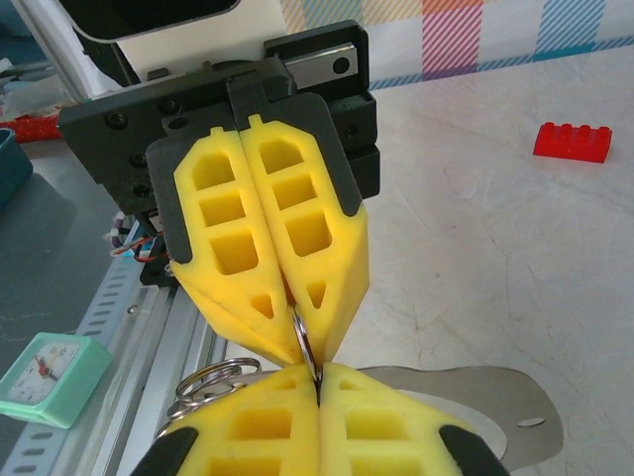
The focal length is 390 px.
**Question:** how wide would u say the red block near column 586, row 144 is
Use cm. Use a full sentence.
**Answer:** To fit around the red block near column 586, row 144, the fingers should spread 3.4 centimeters.

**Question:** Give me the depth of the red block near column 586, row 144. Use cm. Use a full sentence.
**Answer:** In camera coordinates, the red block near column 586, row 144 has a depth of 37.9 centimeters.

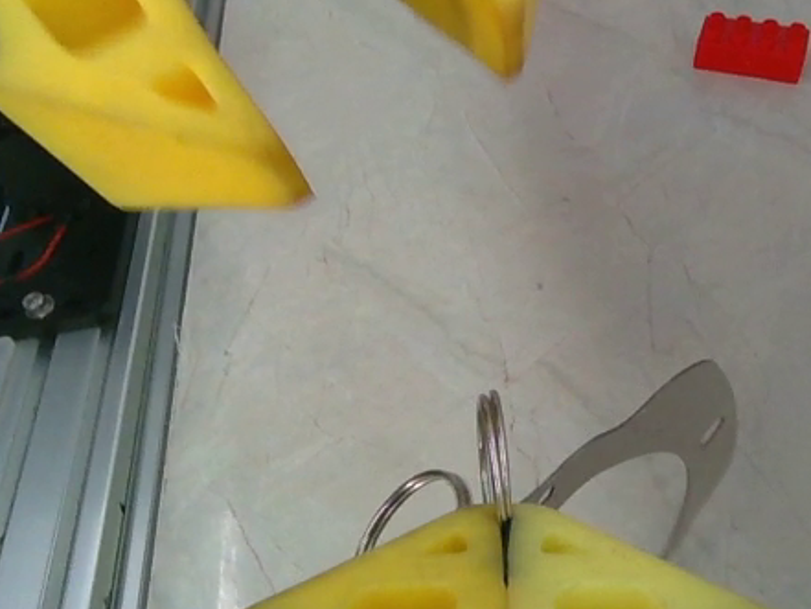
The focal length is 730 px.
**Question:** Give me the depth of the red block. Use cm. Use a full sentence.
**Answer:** In camera coordinates, the red block has a depth of 43.5 centimeters.

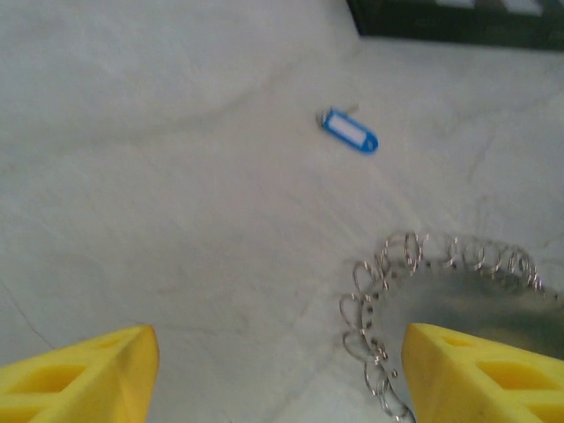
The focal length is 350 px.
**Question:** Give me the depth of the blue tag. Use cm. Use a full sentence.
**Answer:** In camera coordinates, the blue tag has a depth of 26.4 centimeters.

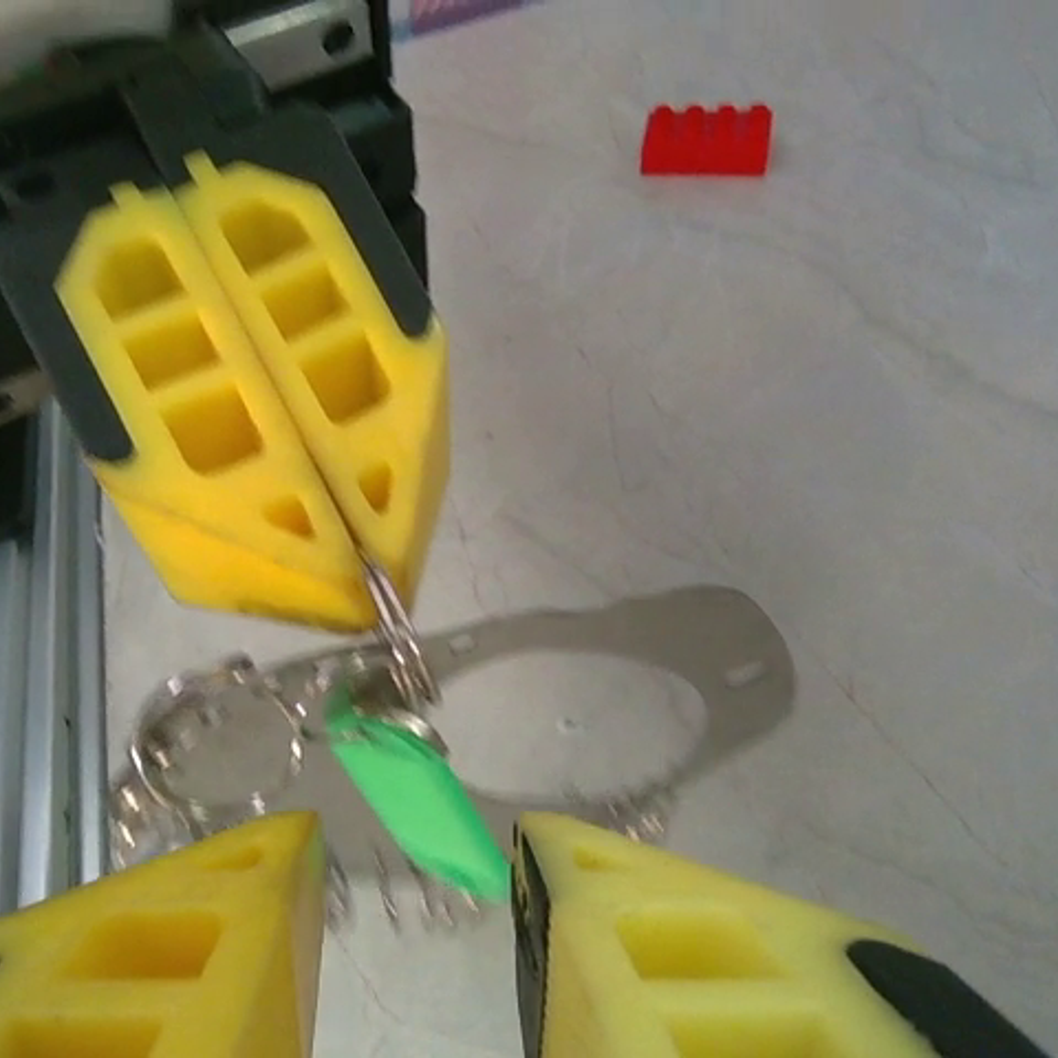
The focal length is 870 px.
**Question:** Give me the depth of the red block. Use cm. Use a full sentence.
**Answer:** In camera coordinates, the red block has a depth of 44.8 centimeters.

